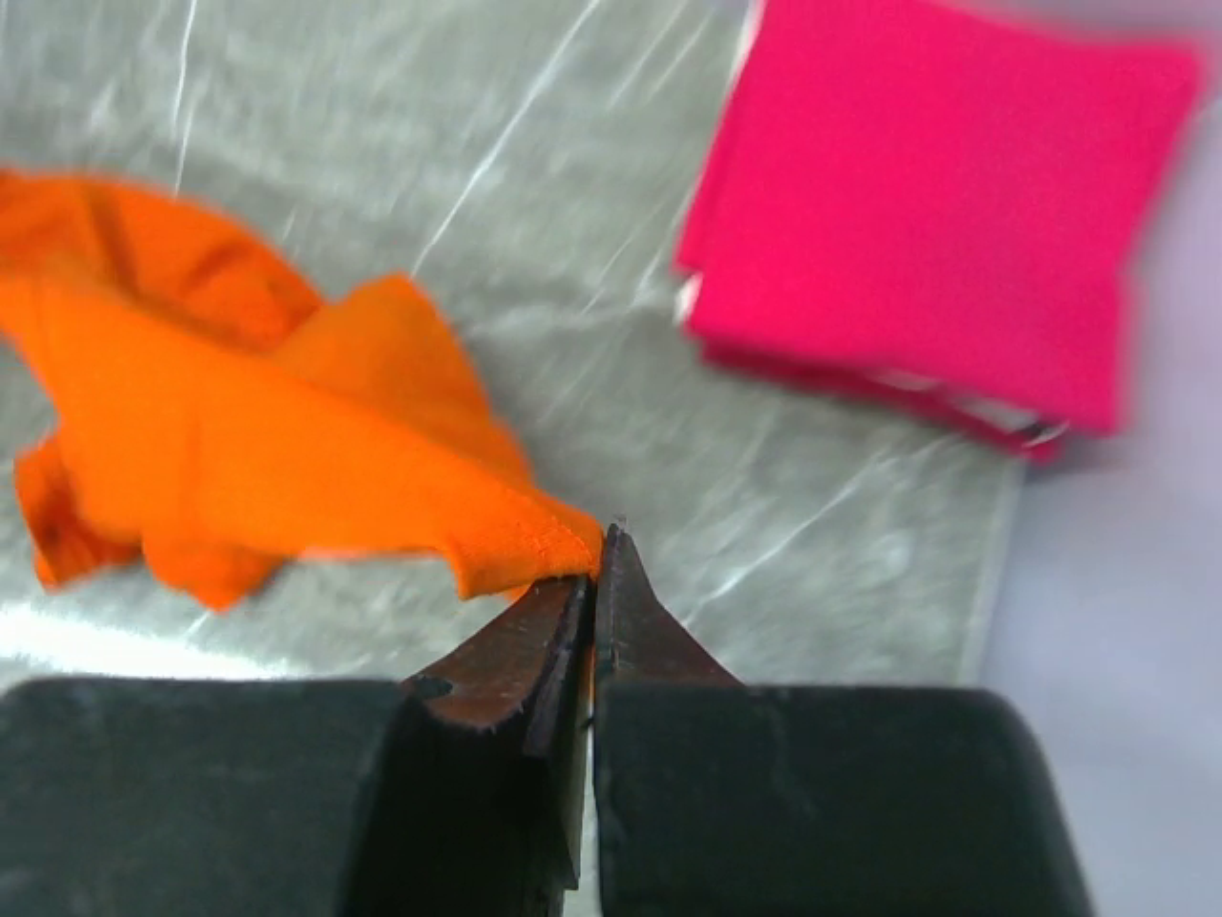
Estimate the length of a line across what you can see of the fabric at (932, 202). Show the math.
Physical size ≈ 23.6 cm
Endpoints: (711, 150), (1132, 249)
Apparent size = √((1132 − 711)² + (249 − 150)²) = 432 px
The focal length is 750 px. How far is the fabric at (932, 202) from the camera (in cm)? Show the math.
Distance from the camera = focal length × physical size ÷ apparent size = 750 × 23.6 ÷ 432 = 41.0 cm
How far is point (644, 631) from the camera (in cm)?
9.4
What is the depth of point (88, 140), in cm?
41.8
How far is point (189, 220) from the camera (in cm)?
40.3
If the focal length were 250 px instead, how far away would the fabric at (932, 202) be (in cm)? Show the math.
Distance from the camera = focal length × physical size ÷ apparent size = 250 × 23.6 ÷ 432 = 13.7 cm
